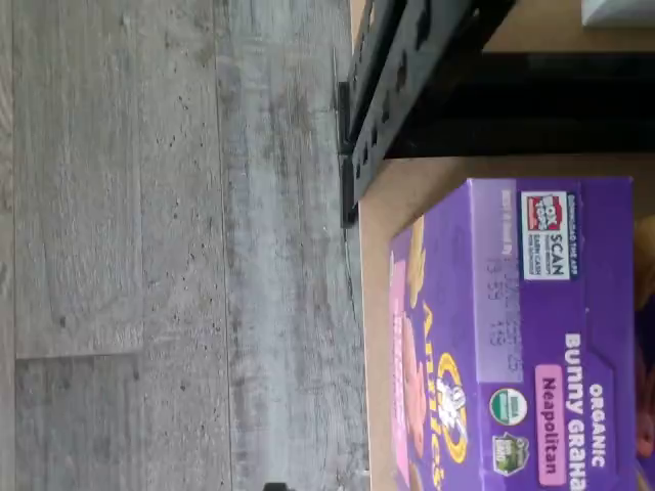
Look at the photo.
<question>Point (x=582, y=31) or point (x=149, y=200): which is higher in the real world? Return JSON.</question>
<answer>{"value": "point (x=582, y=31)"}</answer>
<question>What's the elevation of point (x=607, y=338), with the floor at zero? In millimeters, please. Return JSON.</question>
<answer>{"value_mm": 276}</answer>
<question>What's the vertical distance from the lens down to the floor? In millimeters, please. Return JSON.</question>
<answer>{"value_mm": 441}</answer>
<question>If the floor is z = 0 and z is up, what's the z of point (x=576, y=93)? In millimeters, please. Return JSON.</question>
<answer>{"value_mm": 138}</answer>
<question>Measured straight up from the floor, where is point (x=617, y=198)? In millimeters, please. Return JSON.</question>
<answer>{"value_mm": 276}</answer>
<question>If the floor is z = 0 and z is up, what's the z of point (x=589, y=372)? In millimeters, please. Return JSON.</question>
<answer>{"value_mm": 276}</answer>
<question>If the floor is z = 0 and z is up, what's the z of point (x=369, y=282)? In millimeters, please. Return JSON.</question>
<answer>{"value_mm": 72}</answer>
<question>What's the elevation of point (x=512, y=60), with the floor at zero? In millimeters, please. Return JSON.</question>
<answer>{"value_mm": 144}</answer>
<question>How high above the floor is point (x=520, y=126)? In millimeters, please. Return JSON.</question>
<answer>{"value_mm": 127}</answer>
